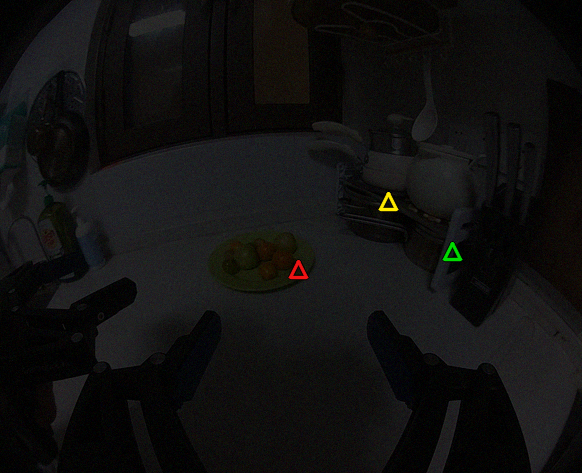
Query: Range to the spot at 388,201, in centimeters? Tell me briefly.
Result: It's about 44.4 cm away.
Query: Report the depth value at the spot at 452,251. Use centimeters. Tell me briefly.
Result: Its depth is about 31.4 cm.
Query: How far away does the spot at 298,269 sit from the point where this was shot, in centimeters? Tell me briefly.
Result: I'd estimate 42.6 cm.
